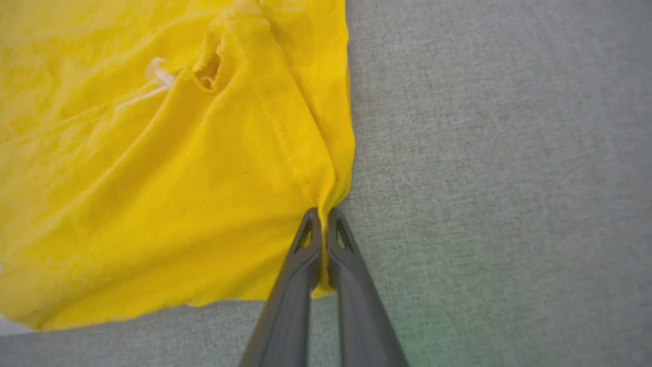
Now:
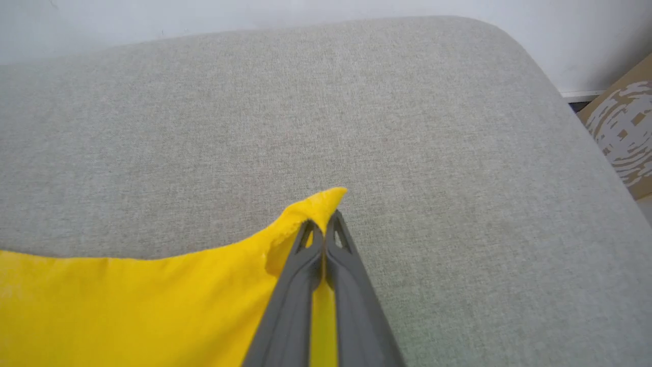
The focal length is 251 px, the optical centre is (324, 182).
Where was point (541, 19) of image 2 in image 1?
out of view
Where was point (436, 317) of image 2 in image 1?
[494, 18]
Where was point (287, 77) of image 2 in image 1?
out of view
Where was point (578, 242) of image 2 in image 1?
out of view
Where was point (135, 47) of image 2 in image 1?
out of view
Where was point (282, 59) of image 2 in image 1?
out of view
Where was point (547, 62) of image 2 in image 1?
out of view
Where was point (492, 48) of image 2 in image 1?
out of view
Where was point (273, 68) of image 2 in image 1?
out of view
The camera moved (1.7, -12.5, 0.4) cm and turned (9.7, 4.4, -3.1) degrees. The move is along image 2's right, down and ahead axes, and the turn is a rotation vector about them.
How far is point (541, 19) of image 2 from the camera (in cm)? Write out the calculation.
Same point in image 1: out of view, so can't triangulate
Depth by eye ≈ 42.0 cm
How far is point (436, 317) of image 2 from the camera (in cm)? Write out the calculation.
Same point in image 1: (494, 18)
Lens distortion: too large to triangulate
Depth by eye ≈ 13.0 cm
